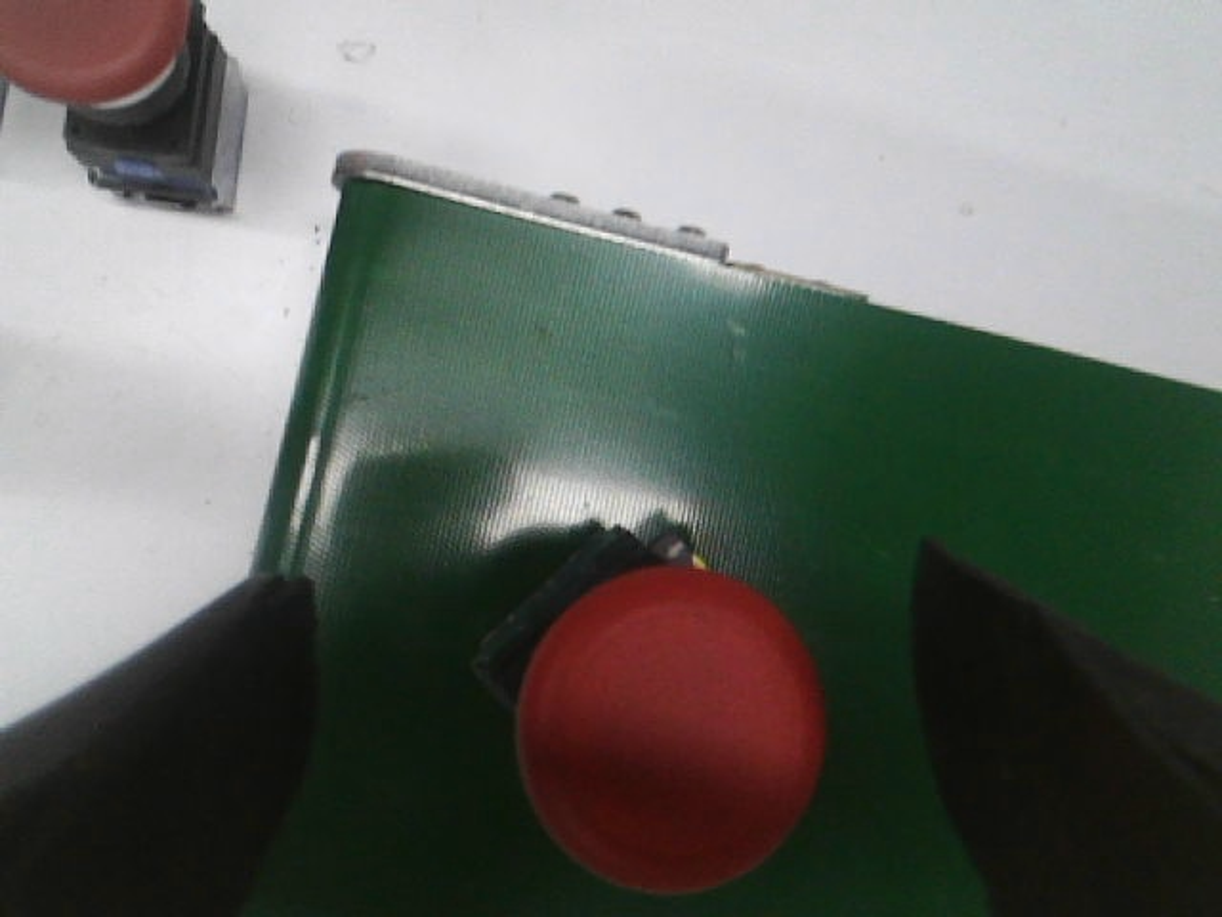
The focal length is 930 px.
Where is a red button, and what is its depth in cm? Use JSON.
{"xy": [673, 721], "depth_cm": 11.4}
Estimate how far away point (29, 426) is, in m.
0.236
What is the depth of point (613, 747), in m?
0.113
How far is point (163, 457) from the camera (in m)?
0.240
